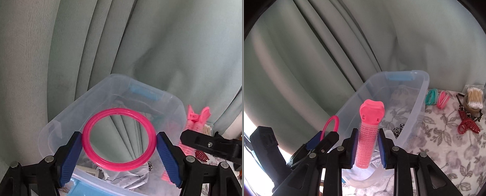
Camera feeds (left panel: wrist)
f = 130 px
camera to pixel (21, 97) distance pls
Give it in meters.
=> 0.172 meters
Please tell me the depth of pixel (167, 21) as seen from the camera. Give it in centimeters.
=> 32.1 centimeters
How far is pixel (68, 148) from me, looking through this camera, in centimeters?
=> 8.6 centimeters
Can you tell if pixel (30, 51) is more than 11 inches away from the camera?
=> no
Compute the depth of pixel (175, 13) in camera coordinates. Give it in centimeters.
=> 30.0 centimeters
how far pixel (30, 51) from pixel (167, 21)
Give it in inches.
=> 14.4 inches
